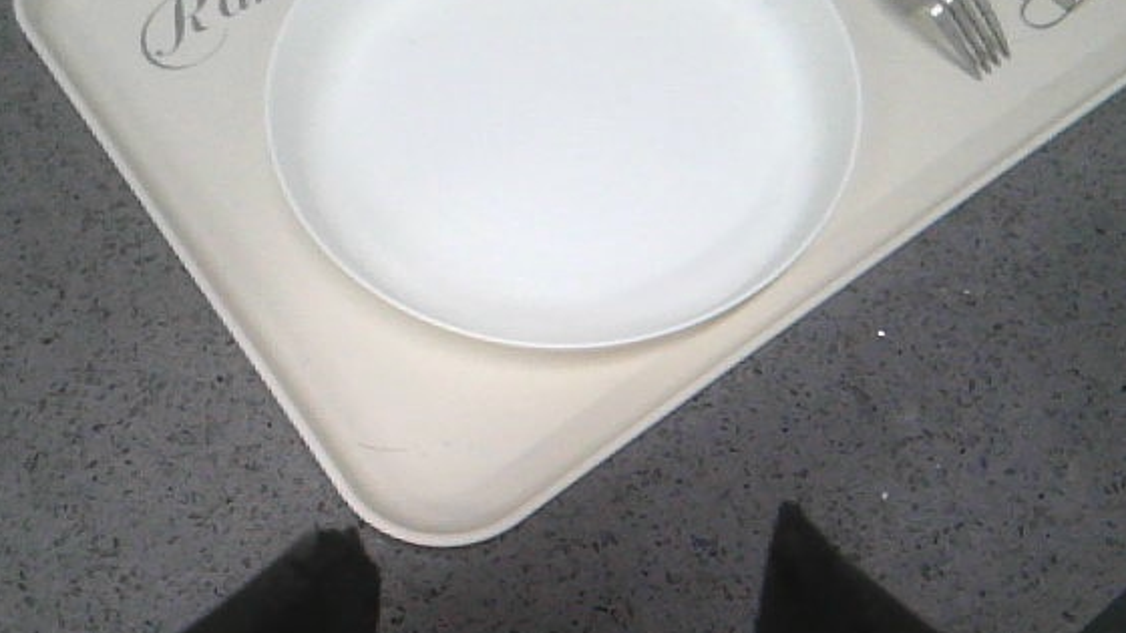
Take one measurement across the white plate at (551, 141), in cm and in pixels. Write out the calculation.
True size ≈ 18.0 cm
Edges: (270, 143), (855, 143)
Size in the image = 855 − 270 = 585 px
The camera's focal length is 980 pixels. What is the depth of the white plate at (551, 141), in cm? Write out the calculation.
Distance from the camera = focal length × true size / size in the image = 980 × 18.0 / 585 = 30.2 cm
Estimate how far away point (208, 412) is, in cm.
28.7
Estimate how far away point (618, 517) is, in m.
0.27
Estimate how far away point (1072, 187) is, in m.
0.32
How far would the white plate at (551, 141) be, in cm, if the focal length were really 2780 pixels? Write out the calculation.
Distance from the camera = focal length × true size / size in the image = 2780 × 18.0 / 585 = 85.5 cm
